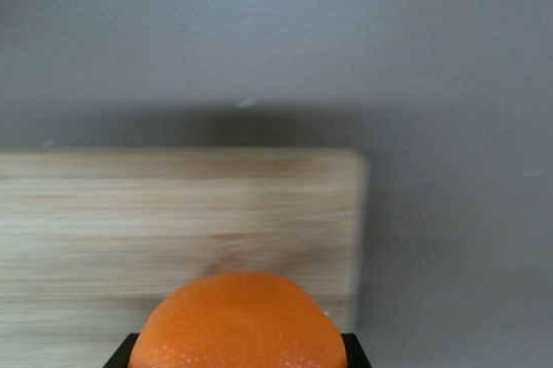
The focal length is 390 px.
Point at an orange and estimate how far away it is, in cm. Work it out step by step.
Position in the image: (237, 357)
Edge pixels: (131, 355), (345, 355)
Apparent span = 345 − 131 = 214 px
Physical span ≈ 6.7 cm
Distance from the camera = focal length × physical span ÷ apparent span = 390 × 6.7 ÷ 214 = 12.2 cm
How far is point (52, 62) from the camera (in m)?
0.159
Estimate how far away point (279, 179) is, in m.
0.164
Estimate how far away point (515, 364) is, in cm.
21.4
